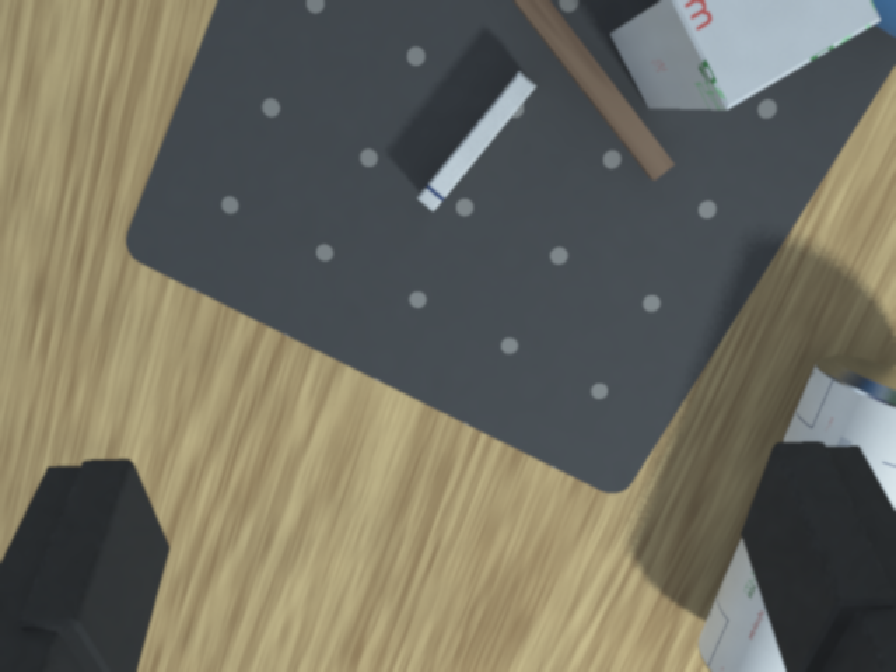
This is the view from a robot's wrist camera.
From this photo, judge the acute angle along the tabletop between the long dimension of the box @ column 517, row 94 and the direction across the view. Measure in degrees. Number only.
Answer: 50
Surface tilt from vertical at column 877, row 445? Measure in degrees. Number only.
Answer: 68
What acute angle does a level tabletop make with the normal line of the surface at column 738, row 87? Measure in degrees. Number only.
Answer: 90
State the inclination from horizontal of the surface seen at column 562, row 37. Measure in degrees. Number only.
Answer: 0
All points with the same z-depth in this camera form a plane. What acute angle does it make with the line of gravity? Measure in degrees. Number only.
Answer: 74
